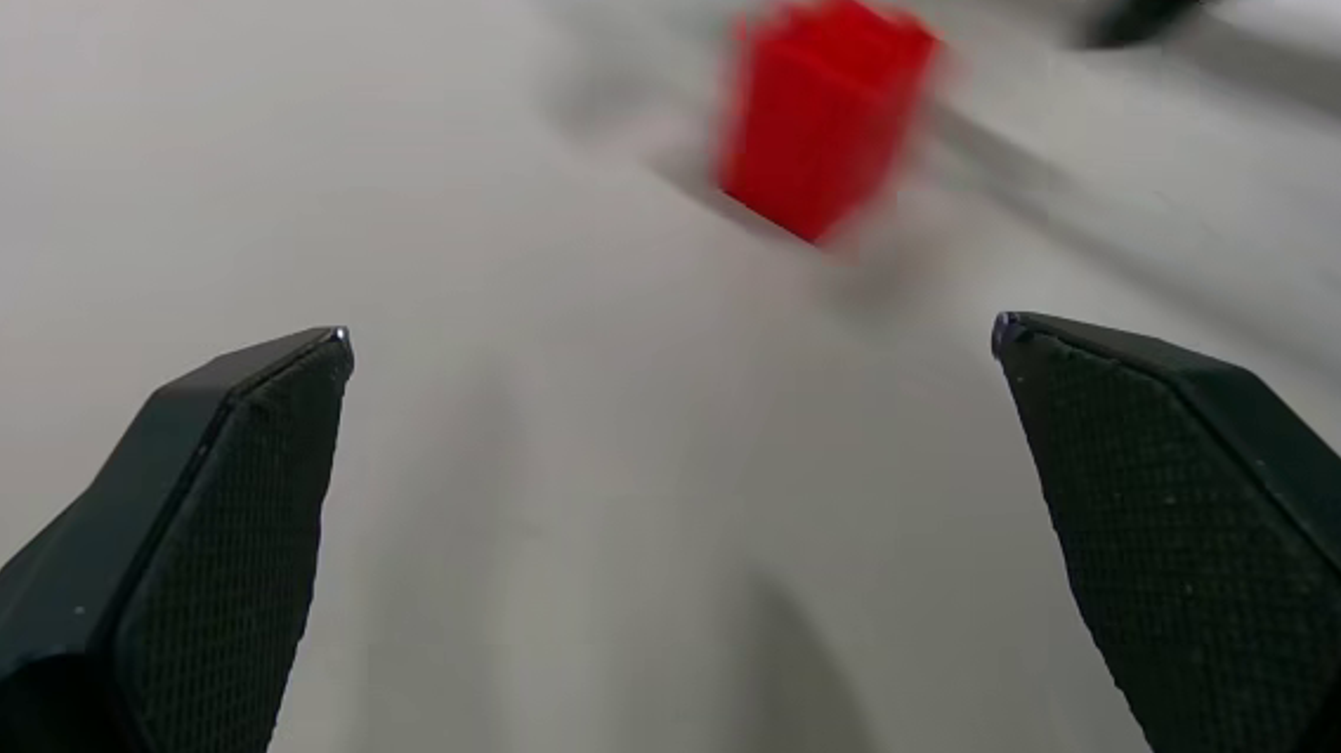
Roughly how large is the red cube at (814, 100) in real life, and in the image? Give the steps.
Real span ≈ 4.8 cm
Edge pixels: (761, 215), (861, 2)
Span in the image = sqrt((861 - 761)^2 + (215 - 2)^2) = 235 px
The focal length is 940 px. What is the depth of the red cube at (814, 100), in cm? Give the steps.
Distance from the camera = focal length * real span / span in the image = 940 * 4.8 / 235 = 19.2 cm
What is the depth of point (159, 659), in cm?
6.0
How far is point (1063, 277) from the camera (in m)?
0.201
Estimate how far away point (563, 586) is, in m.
0.136
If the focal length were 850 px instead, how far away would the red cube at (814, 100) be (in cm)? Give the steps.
Distance from the camera = focal length * real span / span in the image = 850 * 4.8 / 235 = 17.4 cm
